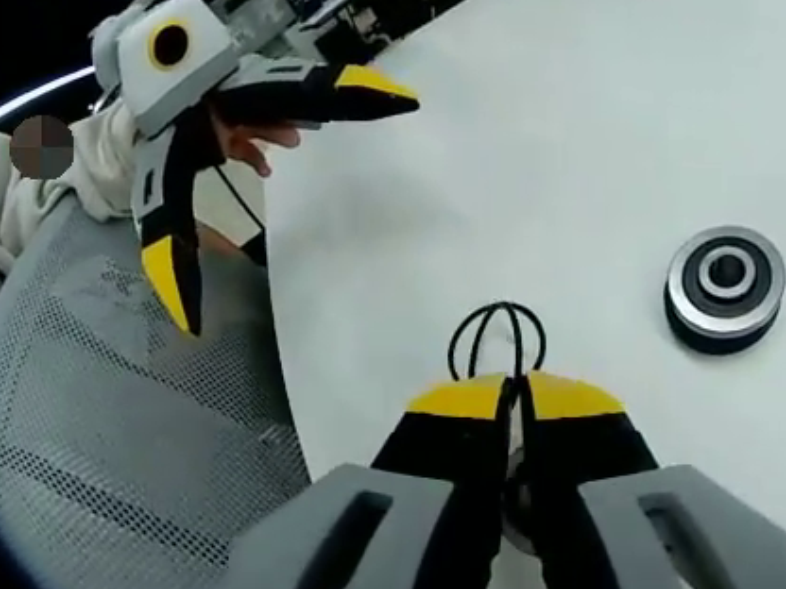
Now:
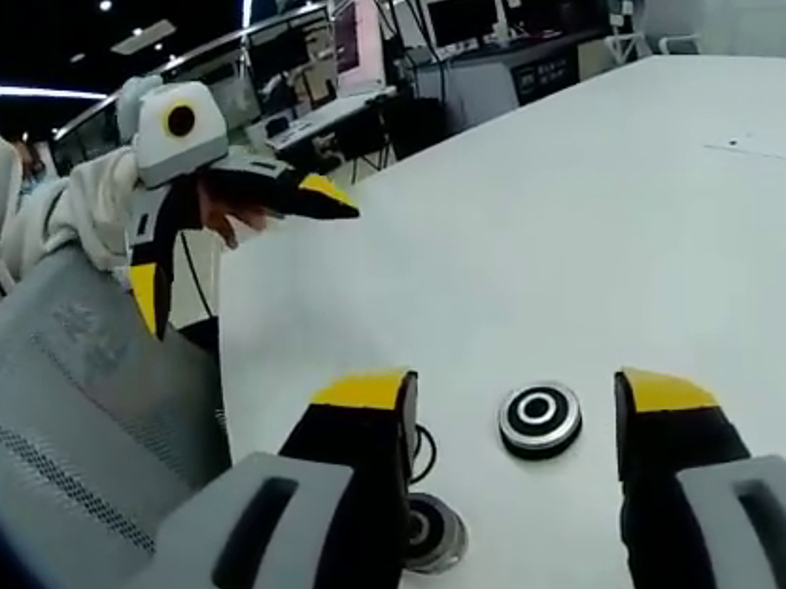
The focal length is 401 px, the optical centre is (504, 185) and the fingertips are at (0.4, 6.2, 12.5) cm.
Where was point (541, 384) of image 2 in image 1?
[726, 232]
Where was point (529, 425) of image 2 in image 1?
[714, 298]
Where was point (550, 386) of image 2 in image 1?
[741, 236]
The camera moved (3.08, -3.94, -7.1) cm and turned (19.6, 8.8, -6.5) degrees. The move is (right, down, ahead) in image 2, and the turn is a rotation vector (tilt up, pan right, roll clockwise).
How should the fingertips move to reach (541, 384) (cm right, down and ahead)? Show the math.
Match in image 1: (726, 232)
Lens distortion: too large to triangulate
Estimated depth ≈ 19.2 cm
Right of the camera ≈ 2.0 cm
Down from the camera ≈ 10.5 cm
Offset = (right, down, depth) - fingertips = (2.0, 10.5, 19.2) - (0.4, 6.2, 12.5) = (1.6, 4.3, 6.7) cm
Between the fingers? no
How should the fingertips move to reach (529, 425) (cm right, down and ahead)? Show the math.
Match in image 1: (714, 298)
Lens distortion: too large to triangulate
Estimated depth ≈ 16.9 cm
Right of the camera ≈ 1.3 cm
Down from the camera ≈ 11.6 cm
Offset = (right, down, depth) - fingertips = (1.3, 11.6, 16.9) - (0.4, 6.2, 12.5) = (0.9, 5.4, 4.4) cm
Between the fingers? no
